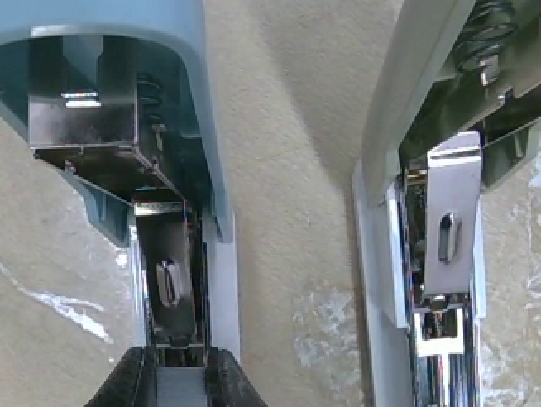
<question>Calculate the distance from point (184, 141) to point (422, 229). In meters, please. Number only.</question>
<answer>0.063</answer>
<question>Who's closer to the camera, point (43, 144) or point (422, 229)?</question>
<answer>point (43, 144)</answer>
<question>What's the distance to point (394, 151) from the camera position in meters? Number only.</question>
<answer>0.128</answer>
